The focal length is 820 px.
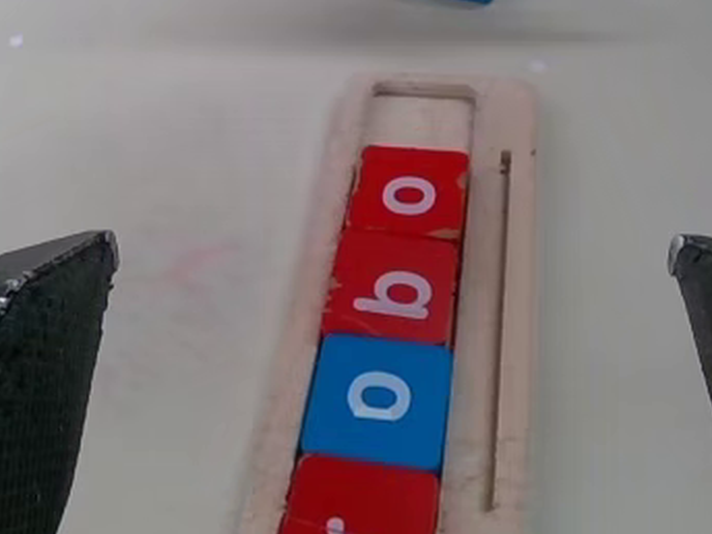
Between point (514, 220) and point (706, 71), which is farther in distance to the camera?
point (706, 71)

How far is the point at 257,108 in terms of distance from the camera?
254 mm

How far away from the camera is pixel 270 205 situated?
0.232 meters

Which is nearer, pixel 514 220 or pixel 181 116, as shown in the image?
pixel 514 220

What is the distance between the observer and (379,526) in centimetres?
17.2

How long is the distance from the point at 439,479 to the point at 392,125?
110mm

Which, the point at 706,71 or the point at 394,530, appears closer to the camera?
the point at 394,530

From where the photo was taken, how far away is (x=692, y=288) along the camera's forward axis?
0.331 feet

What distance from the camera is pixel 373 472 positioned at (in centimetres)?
17.9

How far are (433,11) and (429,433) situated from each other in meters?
0.159

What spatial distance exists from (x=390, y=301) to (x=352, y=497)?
0.050m

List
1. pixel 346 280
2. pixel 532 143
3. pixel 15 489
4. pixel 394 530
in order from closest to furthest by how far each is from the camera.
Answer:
pixel 15 489
pixel 394 530
pixel 346 280
pixel 532 143

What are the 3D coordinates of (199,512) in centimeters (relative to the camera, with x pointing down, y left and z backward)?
(5.3, 3.4, -18.0)

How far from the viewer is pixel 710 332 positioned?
0.096 m

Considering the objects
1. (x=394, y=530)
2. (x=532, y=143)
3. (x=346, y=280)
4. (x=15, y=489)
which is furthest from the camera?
(x=532, y=143)

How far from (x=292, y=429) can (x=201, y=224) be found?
0.069 metres

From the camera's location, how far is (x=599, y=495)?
0.181 m

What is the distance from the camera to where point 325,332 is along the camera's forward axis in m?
0.200

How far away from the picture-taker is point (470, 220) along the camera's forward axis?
0.223 m

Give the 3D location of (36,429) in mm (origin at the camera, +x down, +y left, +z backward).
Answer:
(15, 30, -77)

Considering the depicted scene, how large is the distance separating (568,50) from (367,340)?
0.131 m

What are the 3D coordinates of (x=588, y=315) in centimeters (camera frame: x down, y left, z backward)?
(1.2, -5.8, -20.8)

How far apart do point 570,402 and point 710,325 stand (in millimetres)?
102
